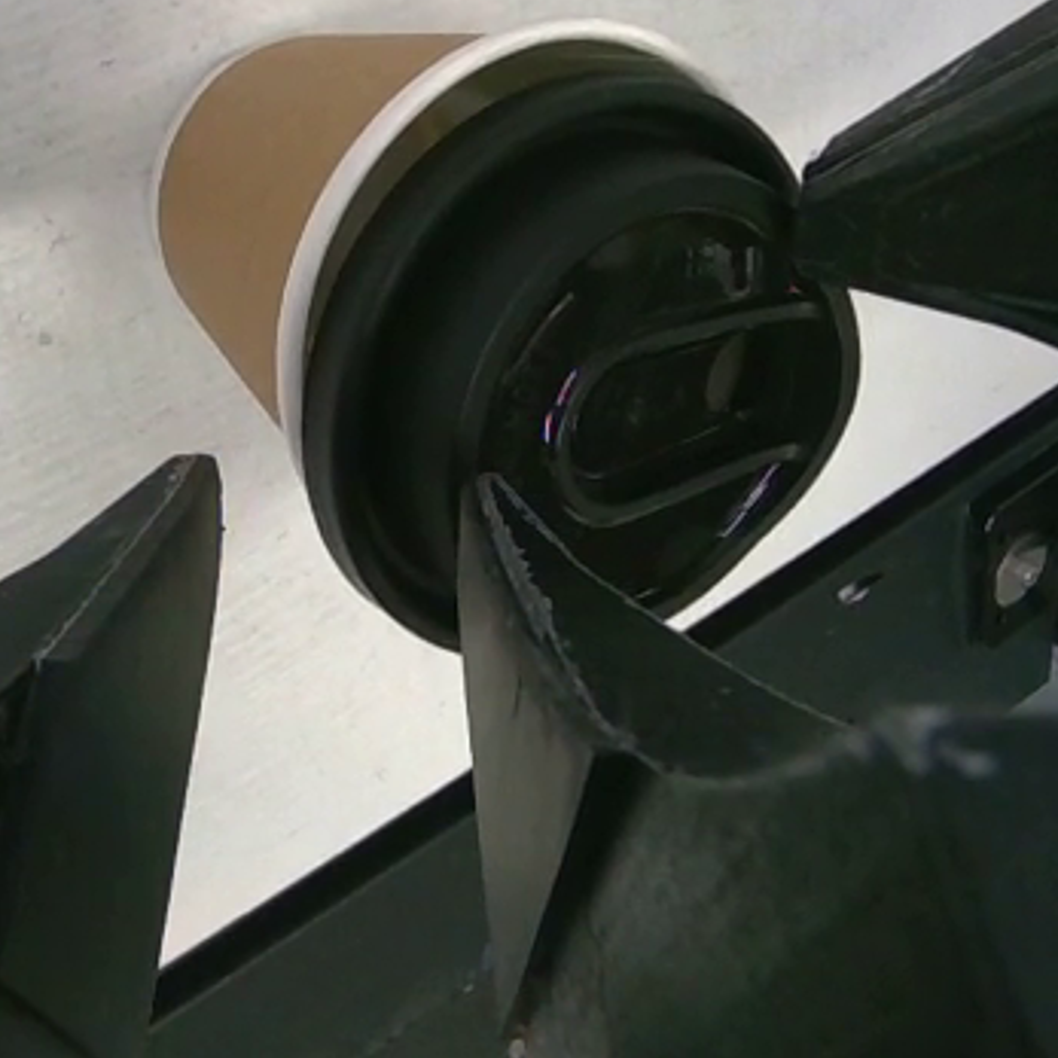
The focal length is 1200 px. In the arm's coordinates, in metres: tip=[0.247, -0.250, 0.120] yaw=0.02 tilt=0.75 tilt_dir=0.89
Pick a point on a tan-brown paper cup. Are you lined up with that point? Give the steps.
Tan-brown paper cup: pixel (303, 129)
Going straight down, the gripper lands at: (306, 470)
Error right in the image ~ 0.019 m
Error up in the image ~ 0.038 m
Image right, in the arm's axes = (cos(yaw), sin(yaw)) = (cos(0.02), sin(0.02)) = (1.000, 0.020)
Image up, in the arm's axes = (-sin(yaw), cos(yaw)) = (-0.020, 1.000)
Move = error right * image right + error up * image up = 0.019 * (1.000, 0.020) + 0.038 * (-0.020, 1.000) = (0.018, 0.038) m
Target = tip + move = (0.247, -0.250) + (0.018, 0.038) = (0.265, -0.212) m
Length of the move = sqrt(0.018**2 + 0.038**2) = 0.042 m
Lined up (within 0.02 m)? 0.042 >= 0.02, so no
